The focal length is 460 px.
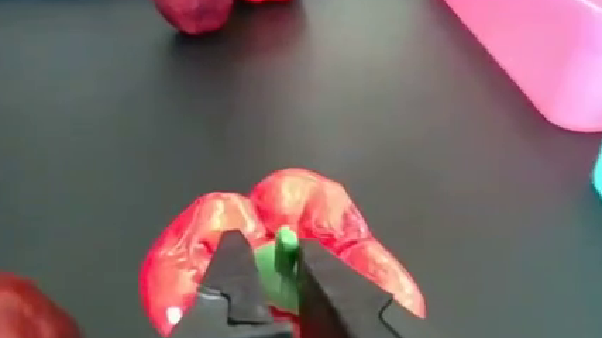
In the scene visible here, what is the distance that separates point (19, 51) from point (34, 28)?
42 millimetres

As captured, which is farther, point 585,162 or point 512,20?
point 512,20

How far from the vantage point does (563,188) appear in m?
0.230

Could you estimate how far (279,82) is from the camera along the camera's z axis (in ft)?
0.995

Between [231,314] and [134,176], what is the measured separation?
184 mm

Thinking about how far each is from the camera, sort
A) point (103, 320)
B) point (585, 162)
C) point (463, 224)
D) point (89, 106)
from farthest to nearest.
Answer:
point (89, 106)
point (585, 162)
point (463, 224)
point (103, 320)

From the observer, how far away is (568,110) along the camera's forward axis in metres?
0.255

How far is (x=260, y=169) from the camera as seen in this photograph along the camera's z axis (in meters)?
0.238

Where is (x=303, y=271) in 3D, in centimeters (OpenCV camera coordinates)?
(0.0, 2.1, 9.5)

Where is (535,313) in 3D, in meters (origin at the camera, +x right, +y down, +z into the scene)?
(0.087, 0.054, 0.178)

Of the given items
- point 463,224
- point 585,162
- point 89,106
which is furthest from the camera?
point 89,106

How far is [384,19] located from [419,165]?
177mm

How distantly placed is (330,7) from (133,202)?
0.255 meters

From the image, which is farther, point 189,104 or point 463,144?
point 189,104

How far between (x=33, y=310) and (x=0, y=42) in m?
0.347

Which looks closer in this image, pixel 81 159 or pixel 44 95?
pixel 81 159

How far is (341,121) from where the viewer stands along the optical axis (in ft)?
0.886

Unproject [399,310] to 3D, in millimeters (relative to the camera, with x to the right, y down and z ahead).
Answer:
(16, 23, 75)

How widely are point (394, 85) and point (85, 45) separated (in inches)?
9.31

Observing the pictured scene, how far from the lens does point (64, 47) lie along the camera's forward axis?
1.145ft

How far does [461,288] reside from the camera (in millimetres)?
186

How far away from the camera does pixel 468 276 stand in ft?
0.623

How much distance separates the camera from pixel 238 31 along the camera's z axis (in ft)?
1.191
